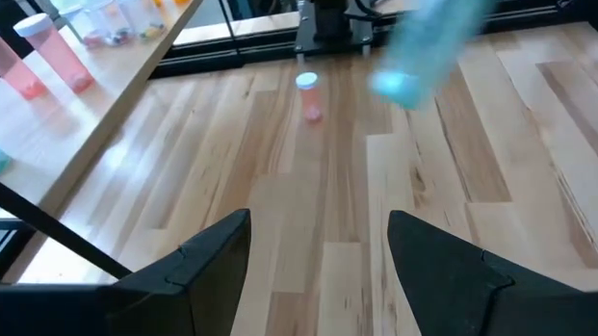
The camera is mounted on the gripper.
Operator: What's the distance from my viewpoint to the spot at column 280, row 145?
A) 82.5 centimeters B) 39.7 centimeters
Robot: B
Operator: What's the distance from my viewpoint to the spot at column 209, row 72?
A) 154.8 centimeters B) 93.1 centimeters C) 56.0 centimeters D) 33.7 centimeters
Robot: C
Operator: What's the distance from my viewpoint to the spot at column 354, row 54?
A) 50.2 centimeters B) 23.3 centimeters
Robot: A
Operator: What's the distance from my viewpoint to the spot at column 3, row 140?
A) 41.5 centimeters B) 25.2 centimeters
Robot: B
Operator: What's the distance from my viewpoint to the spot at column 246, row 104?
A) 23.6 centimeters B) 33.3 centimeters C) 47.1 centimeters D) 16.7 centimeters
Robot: C
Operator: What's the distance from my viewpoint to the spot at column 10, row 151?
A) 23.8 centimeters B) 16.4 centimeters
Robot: A
